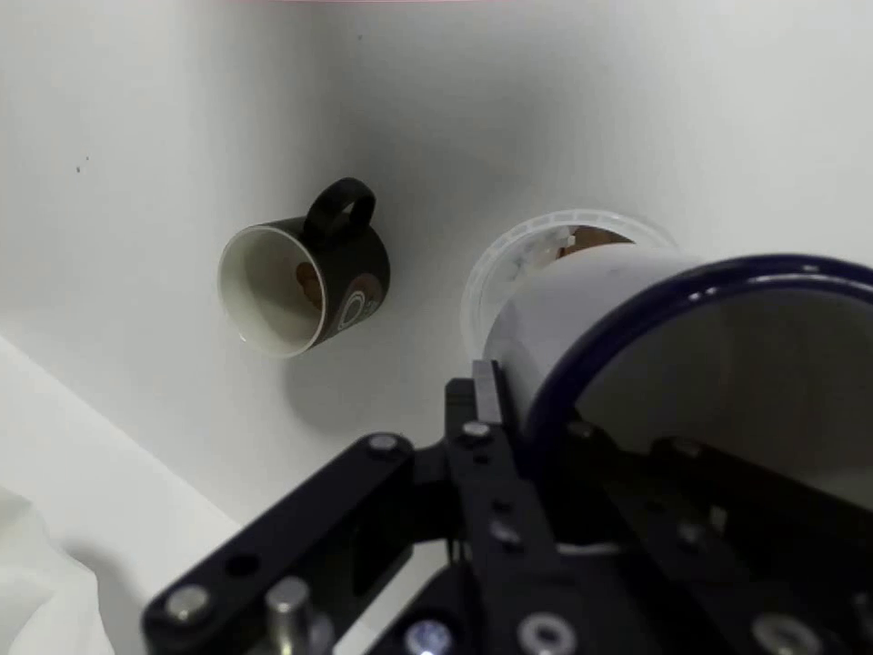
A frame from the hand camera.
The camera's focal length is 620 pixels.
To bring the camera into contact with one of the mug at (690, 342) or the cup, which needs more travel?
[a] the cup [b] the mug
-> [a]
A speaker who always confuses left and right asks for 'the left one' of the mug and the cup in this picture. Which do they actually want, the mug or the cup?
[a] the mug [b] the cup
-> [a]
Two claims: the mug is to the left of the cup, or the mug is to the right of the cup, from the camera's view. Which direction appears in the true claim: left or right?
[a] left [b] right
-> [b]
